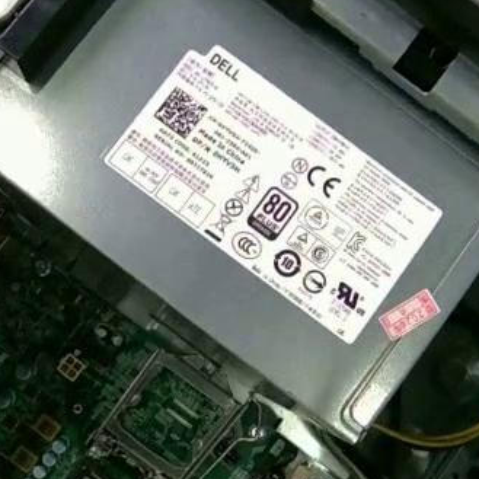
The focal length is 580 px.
Set the gripper width for the big grey power supply at pixel (256, 216): how wide is it? Tell me briefly. Roughly 8 cm.
The length of the big grey power supply at pixel (256, 216) is what? Tell me briefly. 12 cm end to end.
What's the distance to the big grey power supply at pixel (256, 216) from the camera position? Tell me briefly. Looks like 15 cm.
